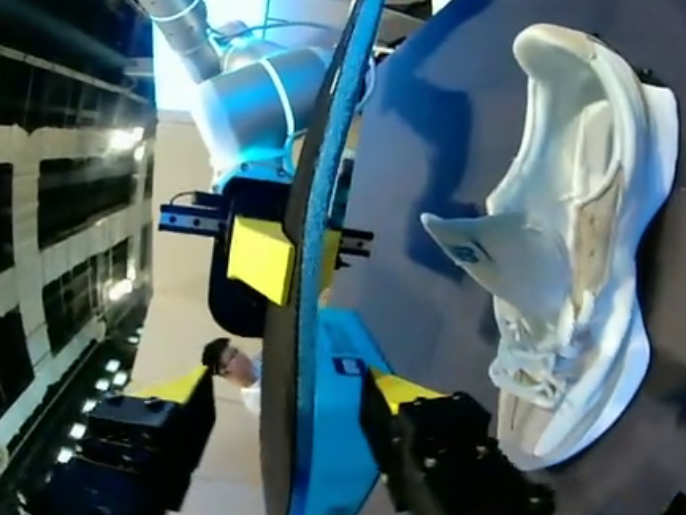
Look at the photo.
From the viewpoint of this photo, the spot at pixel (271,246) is 0.1 m away.
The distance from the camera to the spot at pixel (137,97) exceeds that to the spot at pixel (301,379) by 5.0 m.
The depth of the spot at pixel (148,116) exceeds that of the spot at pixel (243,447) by 3.4 m.
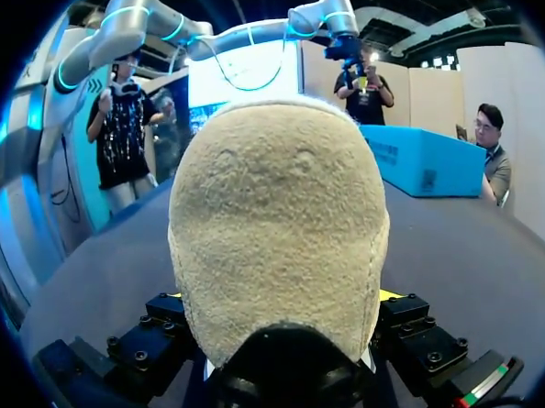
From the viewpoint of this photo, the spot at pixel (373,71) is 1.2 m away.
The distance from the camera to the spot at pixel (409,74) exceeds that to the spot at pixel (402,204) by 1.3 m.
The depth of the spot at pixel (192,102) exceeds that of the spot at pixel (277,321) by 1.5 m.
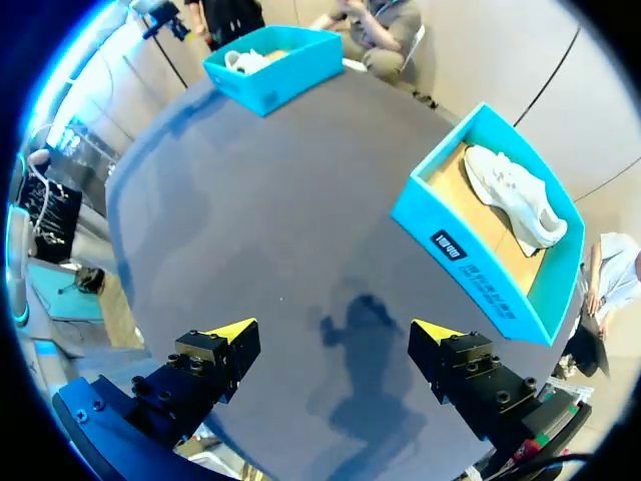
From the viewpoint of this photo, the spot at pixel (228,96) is 0.5 m away.
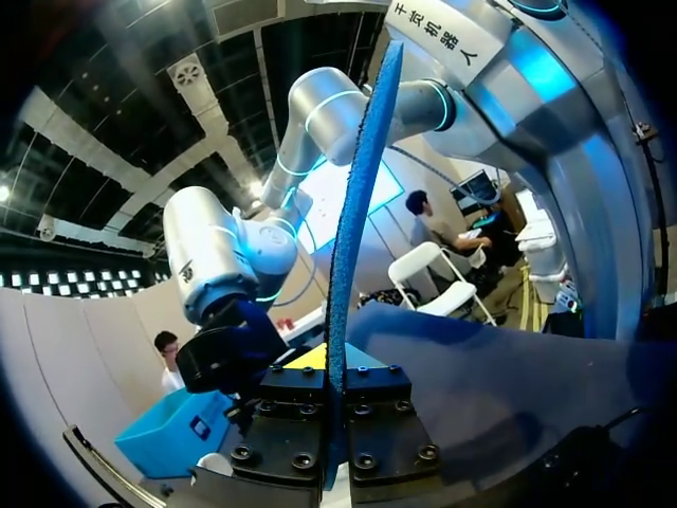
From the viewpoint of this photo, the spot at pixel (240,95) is 3.1 m away.
